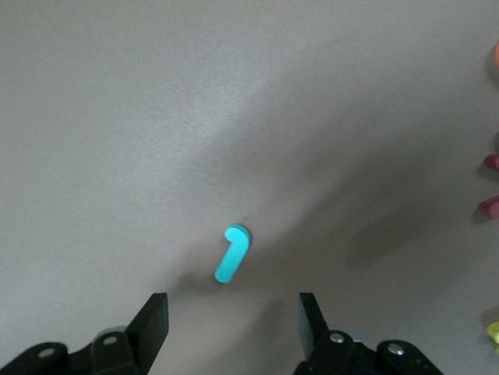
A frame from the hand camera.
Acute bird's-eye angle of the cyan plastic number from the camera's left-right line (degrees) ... 75
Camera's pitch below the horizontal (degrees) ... 81
